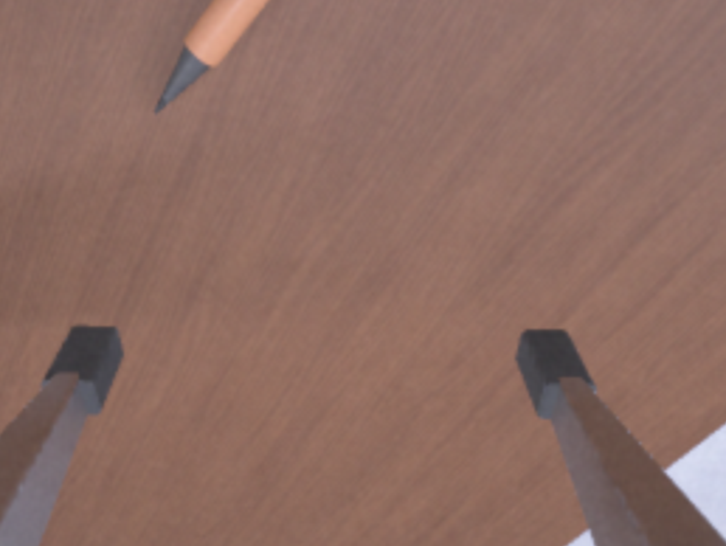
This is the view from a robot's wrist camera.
(1) How far off is pixel 83,296 from whoever took this picture (centimetres)? Round it. Format: JSON
Solution: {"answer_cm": 37}
(2) Calculate the distance from pixel 716,80 to pixel 97,505. (in centimetres) Round it. Format: JSON
Solution: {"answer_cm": 48}
(3) Could you estimate how much farther pixel 139,336 is from the camera than pixel 716,80 (centimetres)? Round it. Format: JSON
Solution: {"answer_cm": 7}
(4) Which is closest to the camera between pixel 361,133 and pixel 192,46? Format: JSON
Solution: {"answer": "pixel 192,46"}
(5) I'd like the distance from the camera to pixel 133,426. (in centimetres) Round it. Format: JSON
Solution: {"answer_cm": 43}
(6) I want to know how far pixel 97,505 is from the camera. (in centimetres) Round it. Format: JSON
Solution: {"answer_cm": 47}
(7) Give me the direct distance from pixel 139,336 to pixel 133,426. (in centimetres) Round it. Format: JSON
Solution: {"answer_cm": 8}
